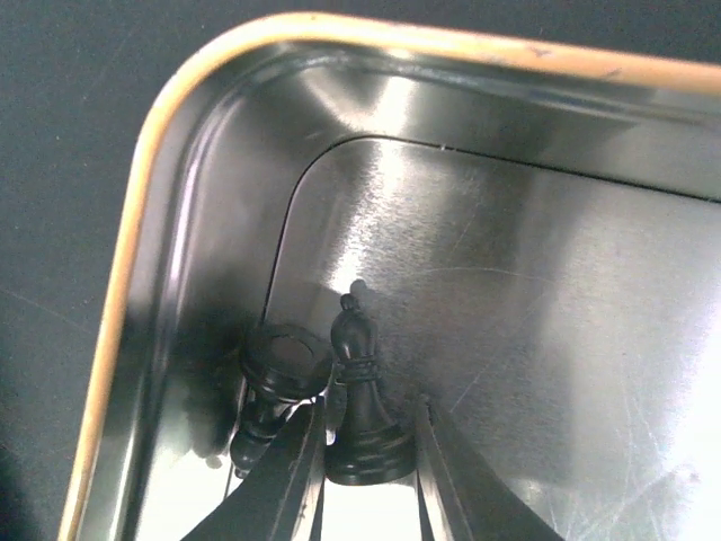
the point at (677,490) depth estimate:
3.5 inches
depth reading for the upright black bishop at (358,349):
3.7 inches
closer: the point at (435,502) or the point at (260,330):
The point at (435,502)
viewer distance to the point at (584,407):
3.6 inches
